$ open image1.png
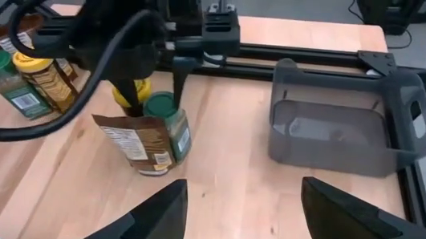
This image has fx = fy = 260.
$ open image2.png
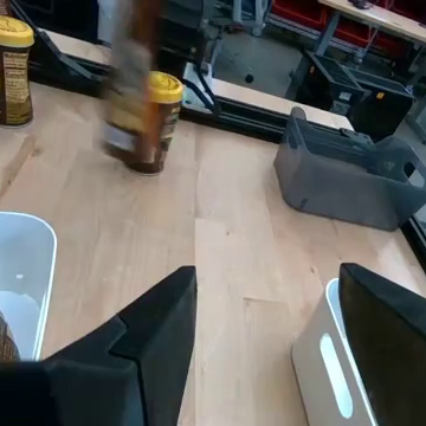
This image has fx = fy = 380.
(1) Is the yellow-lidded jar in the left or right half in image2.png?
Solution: left
